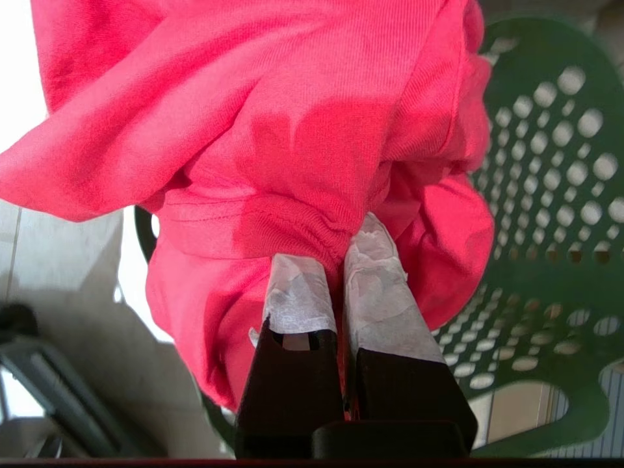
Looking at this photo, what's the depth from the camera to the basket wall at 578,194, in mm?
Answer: 410 mm
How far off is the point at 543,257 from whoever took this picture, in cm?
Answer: 46.2 cm
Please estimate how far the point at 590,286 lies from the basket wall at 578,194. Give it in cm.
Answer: 8.8 cm
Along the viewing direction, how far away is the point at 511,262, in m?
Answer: 0.499 m
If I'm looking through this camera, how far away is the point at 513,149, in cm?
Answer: 45.1 cm
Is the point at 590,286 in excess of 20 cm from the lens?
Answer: yes
